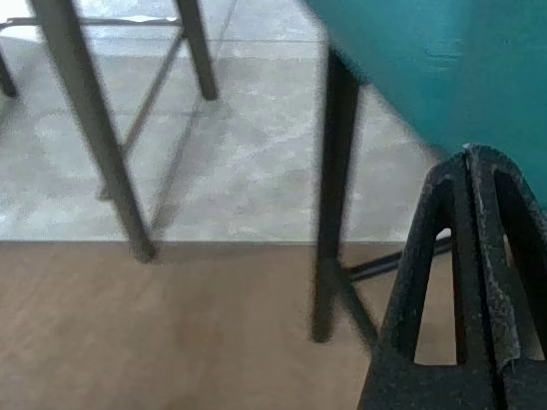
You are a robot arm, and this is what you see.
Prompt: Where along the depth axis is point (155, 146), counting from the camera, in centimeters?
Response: 123.9 centimeters

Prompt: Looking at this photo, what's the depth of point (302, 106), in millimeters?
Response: 1283 millimeters

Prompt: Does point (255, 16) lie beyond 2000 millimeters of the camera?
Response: no

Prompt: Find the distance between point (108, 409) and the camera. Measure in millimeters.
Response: 874 millimeters

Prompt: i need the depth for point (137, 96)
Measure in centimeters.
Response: 136.2 centimeters

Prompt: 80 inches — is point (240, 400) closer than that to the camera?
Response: yes

